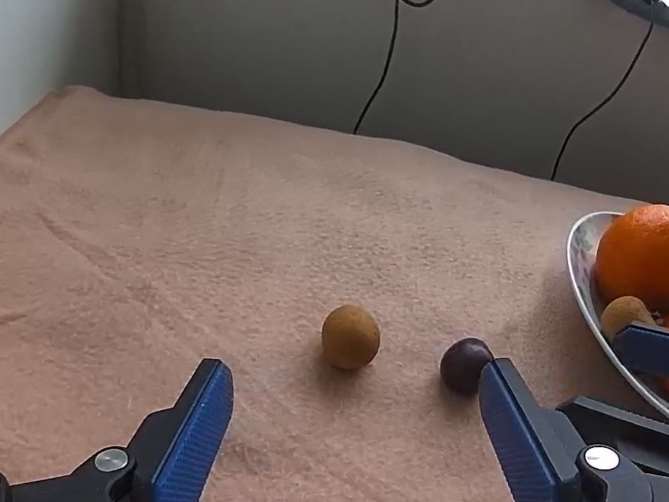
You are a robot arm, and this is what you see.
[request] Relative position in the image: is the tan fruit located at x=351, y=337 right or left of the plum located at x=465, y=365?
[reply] left
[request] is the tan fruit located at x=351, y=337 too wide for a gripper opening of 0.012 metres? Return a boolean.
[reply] true
